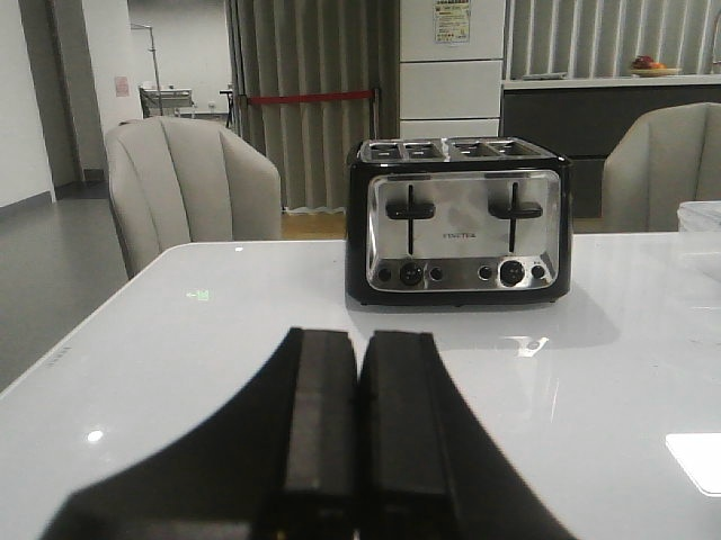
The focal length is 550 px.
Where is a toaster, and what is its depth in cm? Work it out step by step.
Pixel: (456, 222)
Edge pixels: (347, 221), (569, 221)
Size in the image = 569 - 347 = 222 px
Physical size ~ 24.9 cm
Distance = focal length * physical size / size in the image = 550 * 24.9 / 222 = 61.7 cm
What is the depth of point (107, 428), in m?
0.451
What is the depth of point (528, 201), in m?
0.614
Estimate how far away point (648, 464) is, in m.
0.392
